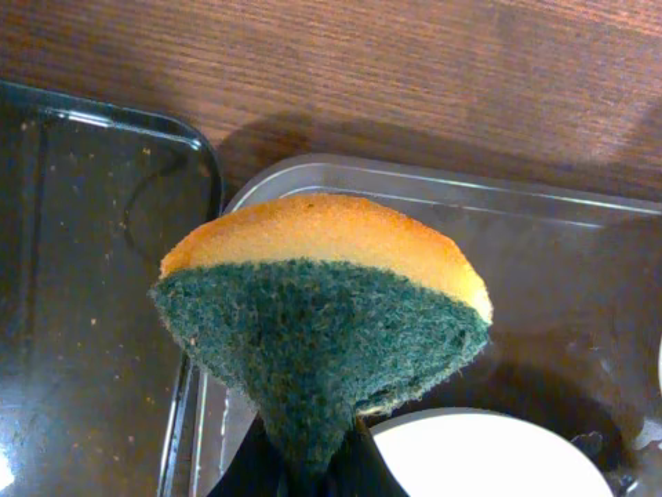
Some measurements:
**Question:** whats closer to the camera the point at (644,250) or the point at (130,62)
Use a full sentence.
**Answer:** Of the point at (644,250) and the point at (130,62), the one in front from the camera's view is the point at (130,62).

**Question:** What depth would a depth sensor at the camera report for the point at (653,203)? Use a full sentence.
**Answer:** The estimated depth of the point at (653,203) from the camera is 0.224 metres.

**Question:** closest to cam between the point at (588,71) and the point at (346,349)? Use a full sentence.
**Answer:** Between the point at (588,71) and the point at (346,349), the one that comes first in depth is the point at (346,349).

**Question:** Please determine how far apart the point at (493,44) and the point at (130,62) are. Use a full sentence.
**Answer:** A straight line from the point at (493,44) to the point at (130,62) would be 0.162 metres long.

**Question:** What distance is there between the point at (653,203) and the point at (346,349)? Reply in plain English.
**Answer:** Straight-line distance, the point at (653,203) to the point at (346,349): 0.219 metres.

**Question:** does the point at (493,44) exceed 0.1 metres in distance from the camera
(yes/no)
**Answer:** Yes

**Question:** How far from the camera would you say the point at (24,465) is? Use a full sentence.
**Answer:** The picture puts the point at (24,465) at a depth of 0.217 metres.

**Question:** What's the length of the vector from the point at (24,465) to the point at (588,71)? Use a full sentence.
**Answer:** Taking depth into account, the point at (24,465) and the point at (588,71) are 0.336 metres apart.

